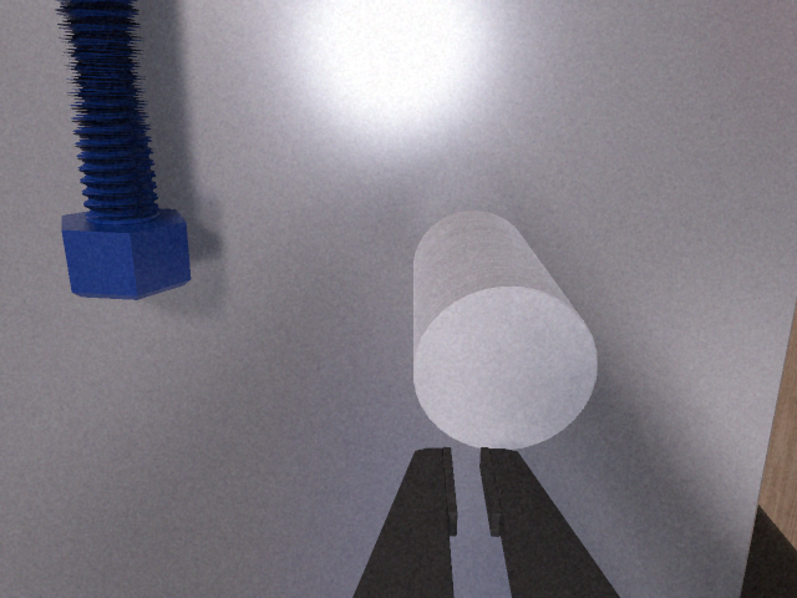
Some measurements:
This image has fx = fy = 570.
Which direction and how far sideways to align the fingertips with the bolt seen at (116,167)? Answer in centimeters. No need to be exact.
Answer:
9 cm to the left
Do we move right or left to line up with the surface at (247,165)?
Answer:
left
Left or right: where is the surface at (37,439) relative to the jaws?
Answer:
left
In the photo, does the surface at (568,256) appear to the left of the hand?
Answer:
no
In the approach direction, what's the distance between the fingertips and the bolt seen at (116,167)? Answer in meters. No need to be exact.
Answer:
0.06 m
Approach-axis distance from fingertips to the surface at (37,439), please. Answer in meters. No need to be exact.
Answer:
0.08 m
